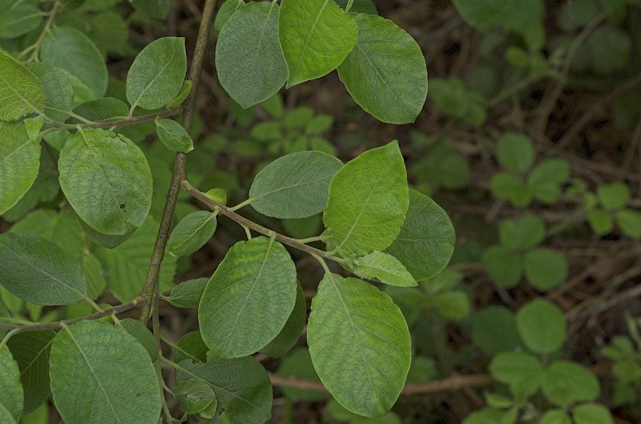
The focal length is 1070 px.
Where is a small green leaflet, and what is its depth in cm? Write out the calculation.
Location: (358, 344)
Edge pixels: (337, 275), (380, 414)
Size in pixels = √((380 - 337)² + (414 - 275)²) = 145 px
Real size ≈ 6.2 cm
Depth = focal length × real size / size in pixels = 1070 × 6.2 / 145 = 45.8 cm
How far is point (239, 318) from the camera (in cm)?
46.1
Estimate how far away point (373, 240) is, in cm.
46.0
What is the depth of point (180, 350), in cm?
51.8
